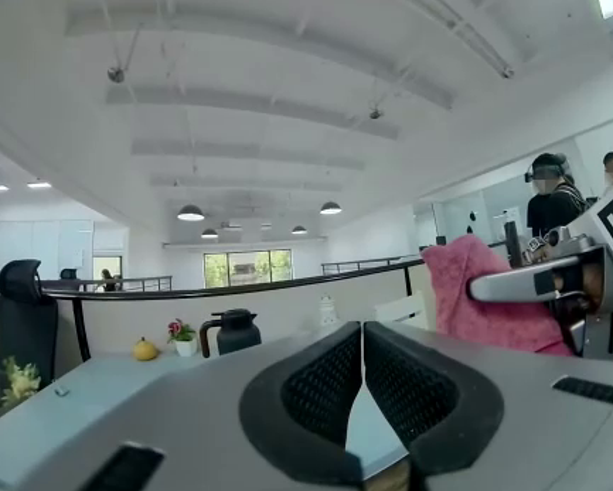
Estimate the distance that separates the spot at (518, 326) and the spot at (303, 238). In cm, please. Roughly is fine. 663 cm
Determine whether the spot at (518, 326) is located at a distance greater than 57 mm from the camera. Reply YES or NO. YES
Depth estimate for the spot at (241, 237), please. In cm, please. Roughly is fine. 660 cm
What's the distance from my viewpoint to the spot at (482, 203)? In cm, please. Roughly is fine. 382 cm
